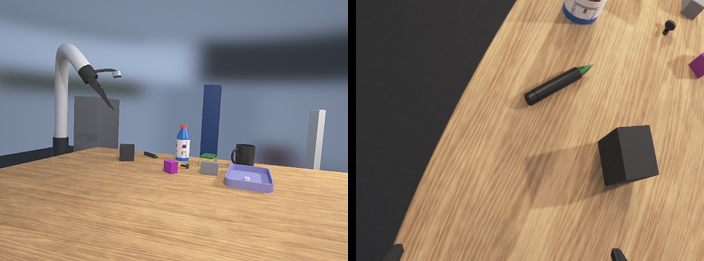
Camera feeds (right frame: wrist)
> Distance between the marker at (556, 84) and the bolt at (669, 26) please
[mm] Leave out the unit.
243
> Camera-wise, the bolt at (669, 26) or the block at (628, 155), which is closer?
block
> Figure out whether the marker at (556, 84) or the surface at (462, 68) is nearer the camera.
marker at (556, 84)
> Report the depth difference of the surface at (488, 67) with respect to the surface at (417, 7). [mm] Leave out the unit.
-1027
